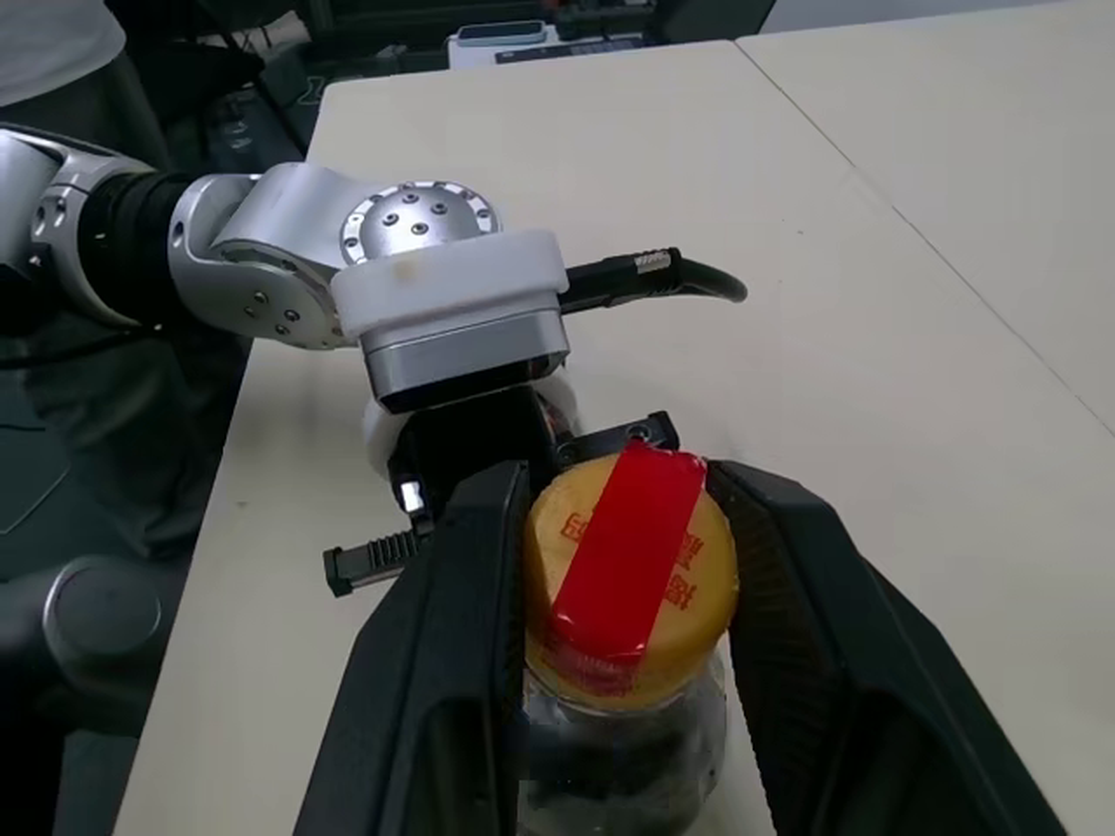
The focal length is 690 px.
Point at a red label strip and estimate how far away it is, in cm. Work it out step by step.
Position in the image: (622, 546)
Opposite edges: (588, 656), (664, 450)
Span in the image = √((664 - 588)² + (656 - 450)²) = 220 px
Actual span ≈ 2.6 cm
Distance = focal length · actual span / span in the image = 690 · 2.6 / 220 = 8.2 cm
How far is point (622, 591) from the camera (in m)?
0.08
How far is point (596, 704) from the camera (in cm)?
8.6
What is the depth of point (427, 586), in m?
0.07
